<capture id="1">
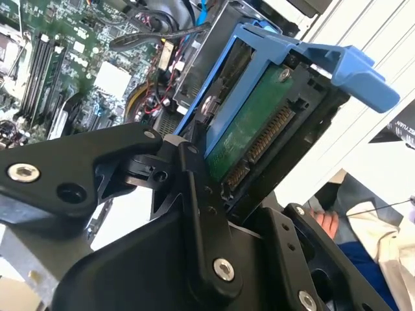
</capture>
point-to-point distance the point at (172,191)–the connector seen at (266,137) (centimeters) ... 4.3
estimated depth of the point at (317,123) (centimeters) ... 9.1
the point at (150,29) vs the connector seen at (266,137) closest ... connector seen at (266,137)
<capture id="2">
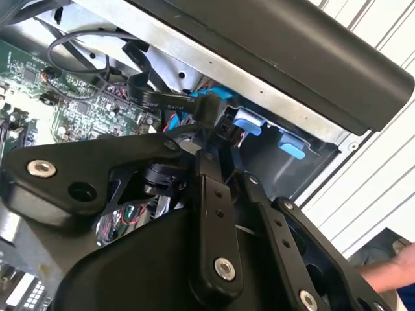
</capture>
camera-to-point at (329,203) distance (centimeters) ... 37.8
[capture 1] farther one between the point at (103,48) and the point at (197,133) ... point at (103,48)
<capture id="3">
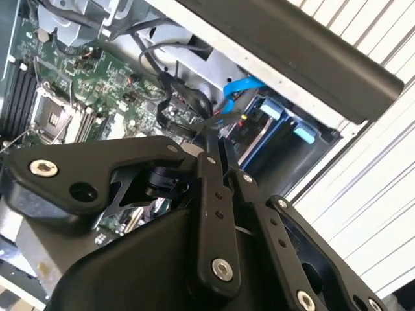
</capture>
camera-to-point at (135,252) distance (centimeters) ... 6.6
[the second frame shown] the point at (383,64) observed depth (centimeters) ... 12.1
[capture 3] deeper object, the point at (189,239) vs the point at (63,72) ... point at (63,72)
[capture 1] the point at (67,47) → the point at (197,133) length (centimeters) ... 32.7
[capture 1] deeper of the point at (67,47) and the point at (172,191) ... point at (67,47)
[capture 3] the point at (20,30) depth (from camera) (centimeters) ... 37.2
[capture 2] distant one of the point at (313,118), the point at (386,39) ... point at (386,39)
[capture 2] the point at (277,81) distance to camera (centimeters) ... 12.0
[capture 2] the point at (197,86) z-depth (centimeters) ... 19.0
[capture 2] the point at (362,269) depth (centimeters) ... 64.8
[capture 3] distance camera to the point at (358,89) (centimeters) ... 16.3
